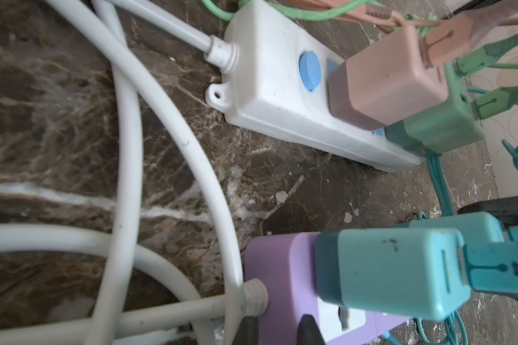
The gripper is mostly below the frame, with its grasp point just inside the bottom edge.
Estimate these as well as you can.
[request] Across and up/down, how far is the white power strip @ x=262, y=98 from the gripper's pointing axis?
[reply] Aligning the claw with the white power strip @ x=262, y=98 in the gripper's frame takes 0.4 cm left and 6.7 cm up.
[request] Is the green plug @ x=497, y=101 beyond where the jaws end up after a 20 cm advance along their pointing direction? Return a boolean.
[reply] False
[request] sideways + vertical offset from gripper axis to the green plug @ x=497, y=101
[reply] Aiming the tool tip at the green plug @ x=497, y=101 without moving forward requires 14.3 cm right and 5.6 cm up.
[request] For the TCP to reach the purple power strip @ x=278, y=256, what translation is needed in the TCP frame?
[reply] My fingers reach the purple power strip @ x=278, y=256 once I move 0.2 cm right, 1.6 cm up and 2.0 cm forward.
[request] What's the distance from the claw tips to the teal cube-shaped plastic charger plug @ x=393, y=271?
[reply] The teal cube-shaped plastic charger plug @ x=393, y=271 is located 4.6 cm from the end effector's fingertips.
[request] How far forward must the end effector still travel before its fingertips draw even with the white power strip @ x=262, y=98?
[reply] For the fingertips to be even with the white power strip @ x=262, y=98, the arm must advance 5.6 cm.
